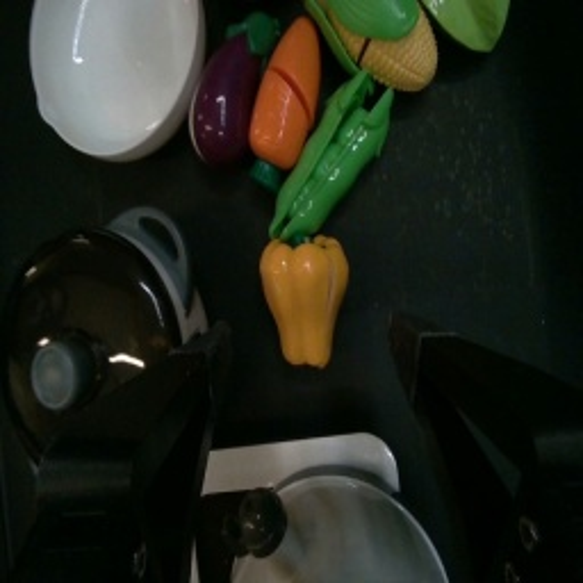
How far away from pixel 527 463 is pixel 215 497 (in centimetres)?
18.9

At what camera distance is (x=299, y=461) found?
0.211 meters

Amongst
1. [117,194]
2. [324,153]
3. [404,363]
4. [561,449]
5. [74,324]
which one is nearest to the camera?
[561,449]

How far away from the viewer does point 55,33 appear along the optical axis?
228mm

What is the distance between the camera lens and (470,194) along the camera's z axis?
0.227m

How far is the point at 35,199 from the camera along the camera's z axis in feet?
0.892

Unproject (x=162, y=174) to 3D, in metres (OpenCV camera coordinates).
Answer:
(-0.094, -0.062, 0.257)

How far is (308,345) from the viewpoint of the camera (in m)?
0.208

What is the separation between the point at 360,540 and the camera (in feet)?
0.544

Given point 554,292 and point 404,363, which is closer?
point 404,363

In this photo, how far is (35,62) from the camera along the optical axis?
0.221m

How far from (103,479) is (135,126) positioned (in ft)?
0.685

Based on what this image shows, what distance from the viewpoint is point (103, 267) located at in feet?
0.621

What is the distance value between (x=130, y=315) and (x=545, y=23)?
0.278 m

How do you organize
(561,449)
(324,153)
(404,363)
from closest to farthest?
(561,449)
(404,363)
(324,153)

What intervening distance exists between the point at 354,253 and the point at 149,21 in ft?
0.591

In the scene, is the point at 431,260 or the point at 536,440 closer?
the point at 536,440

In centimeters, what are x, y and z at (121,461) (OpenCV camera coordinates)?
(-3.4, 2.6, 7.1)

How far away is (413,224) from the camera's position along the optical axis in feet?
0.762

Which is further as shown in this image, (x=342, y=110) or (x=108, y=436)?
(x=342, y=110)

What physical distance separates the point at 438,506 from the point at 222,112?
23.0 cm

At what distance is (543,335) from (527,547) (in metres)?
0.181

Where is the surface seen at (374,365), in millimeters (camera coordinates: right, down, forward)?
(53, 37, 236)
